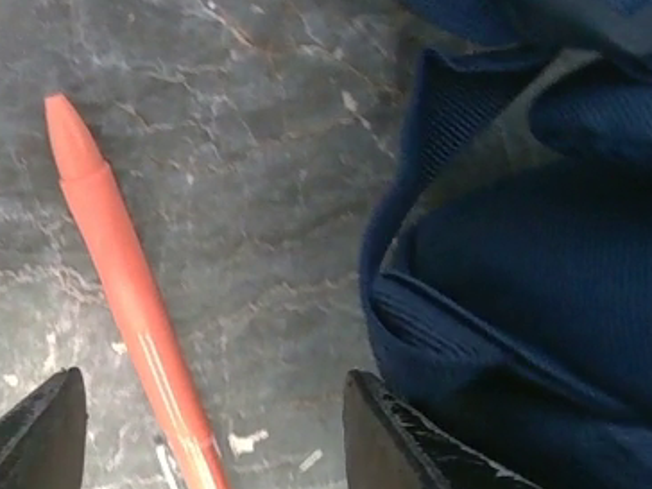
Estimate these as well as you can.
Of the two, the spot at column 296, row 348 and the spot at column 83, row 230, the farther is the spot at column 296, row 348.
From where the picture was taken, the spot at column 171, row 187 is about 17 centimeters away.
The distance between the lens and the spot at column 475, row 436 is 12 centimeters.
Taking depth into account, the spot at column 330, row 11 and the spot at column 296, row 348 are 8 centimeters apart.
The spot at column 120, row 423 appears at a camera distance of 19 centimeters.
The spot at column 83, row 230 and the spot at column 120, row 423 sit about 5 centimeters from each other.
The distance between the lens and the spot at column 491, row 337 is 12 centimeters.
The spot at column 330, row 11 sits 18 centimeters from the camera.
